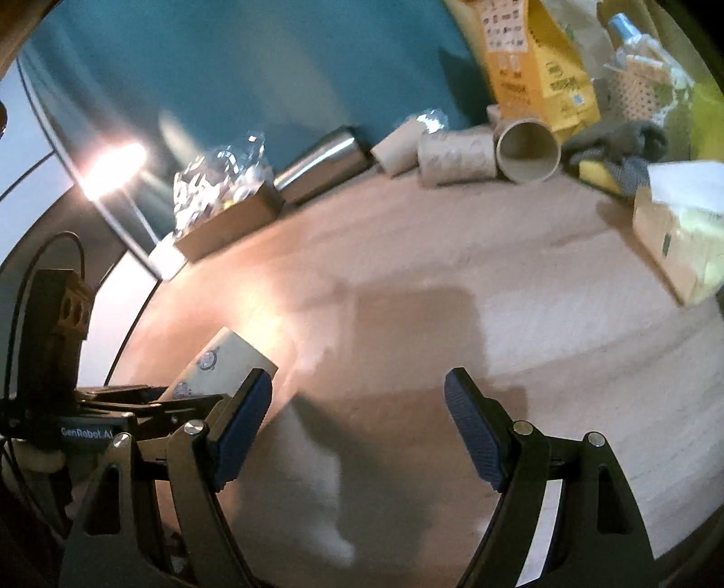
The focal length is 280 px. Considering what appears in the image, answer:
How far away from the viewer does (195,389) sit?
0.153m

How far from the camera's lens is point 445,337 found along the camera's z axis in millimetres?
186

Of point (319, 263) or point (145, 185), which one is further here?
point (145, 185)

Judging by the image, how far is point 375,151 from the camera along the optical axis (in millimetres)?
357

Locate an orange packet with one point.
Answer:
(539, 68)

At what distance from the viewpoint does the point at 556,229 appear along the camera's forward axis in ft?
0.633

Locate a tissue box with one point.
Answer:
(674, 235)

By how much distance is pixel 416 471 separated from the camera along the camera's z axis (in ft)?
0.443

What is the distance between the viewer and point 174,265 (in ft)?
1.836

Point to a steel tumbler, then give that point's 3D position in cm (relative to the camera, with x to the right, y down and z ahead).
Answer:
(321, 163), at (-5.9, -21.5, 41.0)

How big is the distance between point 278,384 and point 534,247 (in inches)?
9.62

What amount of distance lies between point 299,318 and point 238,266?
0.208 meters

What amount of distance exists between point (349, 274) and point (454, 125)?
1.213 feet

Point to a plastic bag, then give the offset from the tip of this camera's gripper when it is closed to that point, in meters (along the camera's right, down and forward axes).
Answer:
(226,204), offset (-0.250, -0.212, 0.335)

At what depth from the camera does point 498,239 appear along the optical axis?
21.9 centimetres

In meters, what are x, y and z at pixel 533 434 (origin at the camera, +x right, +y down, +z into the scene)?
(0.053, 0.042, 0.065)

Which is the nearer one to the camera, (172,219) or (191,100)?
(191,100)

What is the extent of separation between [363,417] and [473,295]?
0.118m

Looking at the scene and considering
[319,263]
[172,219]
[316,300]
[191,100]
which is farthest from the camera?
[172,219]

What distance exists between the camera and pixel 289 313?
28.0 centimetres

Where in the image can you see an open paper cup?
[527,152]

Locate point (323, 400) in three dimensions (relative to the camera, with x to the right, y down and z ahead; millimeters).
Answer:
(-26, 77, 195)
